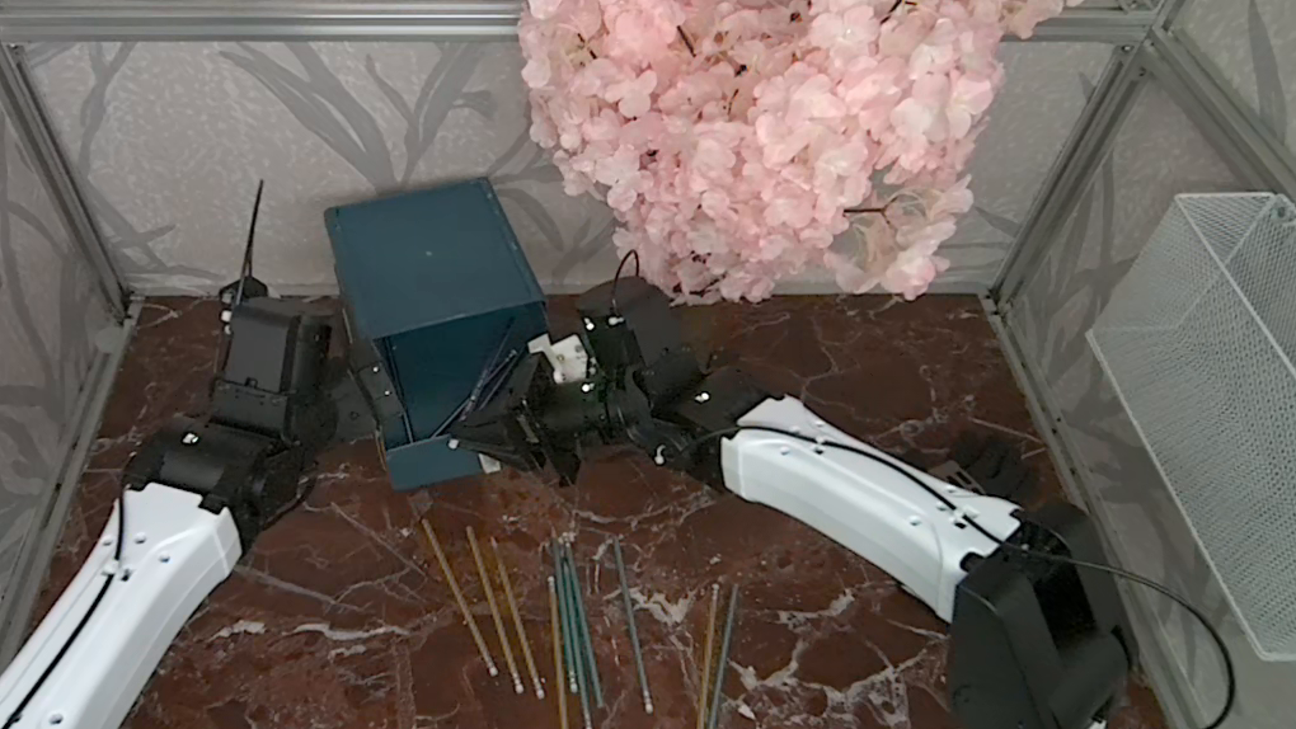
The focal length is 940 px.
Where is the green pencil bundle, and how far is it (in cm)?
(576, 616), 93.7 cm
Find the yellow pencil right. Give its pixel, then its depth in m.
(715, 591), 0.960 m
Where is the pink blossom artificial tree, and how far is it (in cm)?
(755, 99), 63.5 cm
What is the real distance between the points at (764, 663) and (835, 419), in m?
0.326
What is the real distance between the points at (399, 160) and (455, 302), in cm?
29.1
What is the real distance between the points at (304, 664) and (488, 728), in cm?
19.1
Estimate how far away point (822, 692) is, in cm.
89.7
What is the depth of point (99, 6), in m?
0.958
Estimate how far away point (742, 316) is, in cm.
121.9
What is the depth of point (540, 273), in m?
0.942
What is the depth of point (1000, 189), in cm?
115.6
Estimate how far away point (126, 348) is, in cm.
119.1
